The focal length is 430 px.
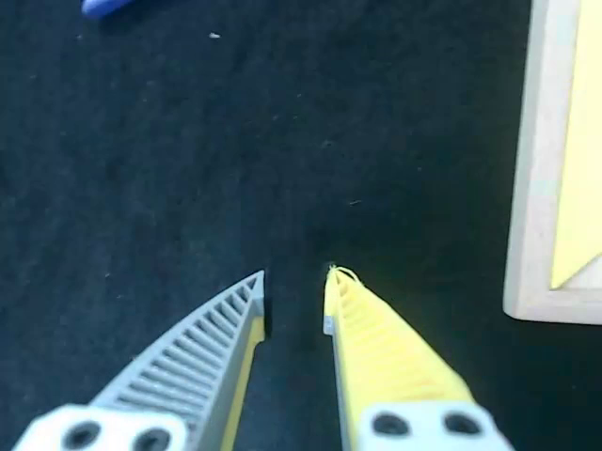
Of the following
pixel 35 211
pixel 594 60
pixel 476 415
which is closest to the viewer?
pixel 476 415

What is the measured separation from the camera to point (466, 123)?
5.46 inches

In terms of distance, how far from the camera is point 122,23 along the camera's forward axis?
0.14 m

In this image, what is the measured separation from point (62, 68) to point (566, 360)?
195 millimetres

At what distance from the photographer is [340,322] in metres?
0.11

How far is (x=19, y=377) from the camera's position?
15.3cm

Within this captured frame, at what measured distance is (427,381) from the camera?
0.09m

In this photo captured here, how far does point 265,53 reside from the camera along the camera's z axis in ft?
0.46

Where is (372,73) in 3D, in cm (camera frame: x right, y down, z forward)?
(2.6, -4.7, 13.8)

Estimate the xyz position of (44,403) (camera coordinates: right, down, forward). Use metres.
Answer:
(-0.088, 0.066, 0.154)

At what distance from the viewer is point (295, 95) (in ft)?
0.46

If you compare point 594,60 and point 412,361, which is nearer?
point 412,361

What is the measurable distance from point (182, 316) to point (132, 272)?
0.076 feet

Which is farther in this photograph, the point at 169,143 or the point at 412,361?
the point at 169,143

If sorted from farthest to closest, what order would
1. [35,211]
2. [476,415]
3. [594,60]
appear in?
1. [35,211]
2. [594,60]
3. [476,415]

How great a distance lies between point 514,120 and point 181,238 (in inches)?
4.56

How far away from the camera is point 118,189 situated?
0.478 ft

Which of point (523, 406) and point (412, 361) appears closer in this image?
point (412, 361)

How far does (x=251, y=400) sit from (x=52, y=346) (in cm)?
7.3

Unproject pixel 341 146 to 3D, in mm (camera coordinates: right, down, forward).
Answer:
(17, -24, 141)

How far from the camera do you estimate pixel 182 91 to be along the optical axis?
0.14m

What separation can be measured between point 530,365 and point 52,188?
0.568 ft

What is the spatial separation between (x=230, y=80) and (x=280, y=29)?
0.02m
